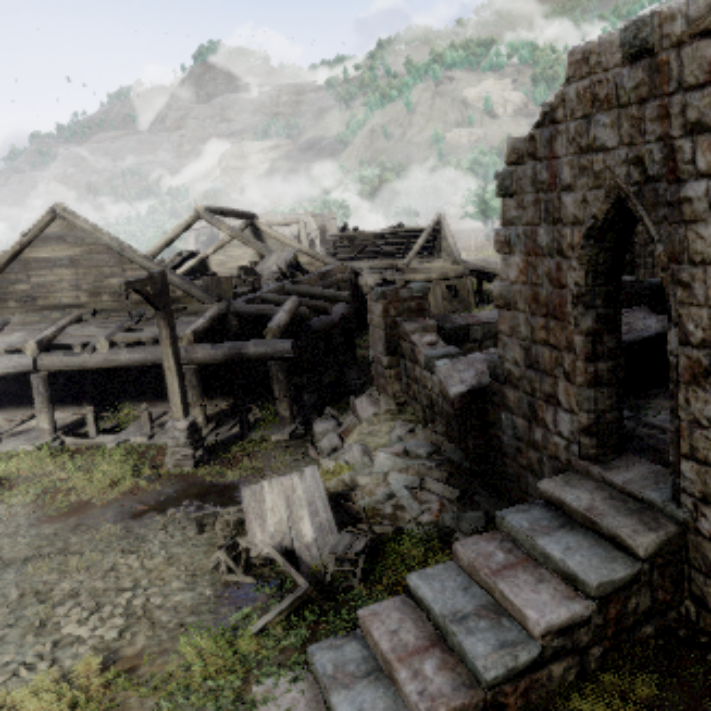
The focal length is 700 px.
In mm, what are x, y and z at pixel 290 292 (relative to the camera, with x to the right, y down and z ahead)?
(-2193, -2275, 26141)

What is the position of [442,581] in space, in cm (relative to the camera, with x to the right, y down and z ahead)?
(121, 307, 937)

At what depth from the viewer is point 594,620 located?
789 centimetres

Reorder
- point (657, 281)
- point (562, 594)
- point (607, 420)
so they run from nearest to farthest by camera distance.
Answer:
point (562, 594) → point (607, 420) → point (657, 281)

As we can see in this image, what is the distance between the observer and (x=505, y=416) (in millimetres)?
12468

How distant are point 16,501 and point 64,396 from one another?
665cm

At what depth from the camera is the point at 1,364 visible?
2102cm

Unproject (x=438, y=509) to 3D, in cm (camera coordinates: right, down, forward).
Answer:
(158, 289, 1292)

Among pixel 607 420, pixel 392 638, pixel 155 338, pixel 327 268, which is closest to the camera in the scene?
pixel 392 638

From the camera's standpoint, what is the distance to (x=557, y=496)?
31.6 ft

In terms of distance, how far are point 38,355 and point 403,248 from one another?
3190cm

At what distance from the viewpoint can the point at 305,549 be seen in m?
12.1

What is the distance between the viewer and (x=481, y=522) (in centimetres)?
1220

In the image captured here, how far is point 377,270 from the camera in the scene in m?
42.4

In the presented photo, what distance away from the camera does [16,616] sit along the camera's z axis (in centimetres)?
1208

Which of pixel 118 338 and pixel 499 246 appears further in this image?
pixel 118 338

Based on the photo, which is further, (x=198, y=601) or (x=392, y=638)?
(x=198, y=601)

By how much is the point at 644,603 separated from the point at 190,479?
11707 millimetres

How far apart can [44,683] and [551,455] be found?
7.63m

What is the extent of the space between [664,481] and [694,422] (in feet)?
5.21

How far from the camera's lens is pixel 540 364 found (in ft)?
36.0

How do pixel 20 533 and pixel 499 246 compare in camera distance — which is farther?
pixel 20 533

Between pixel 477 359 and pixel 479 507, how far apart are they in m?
2.97
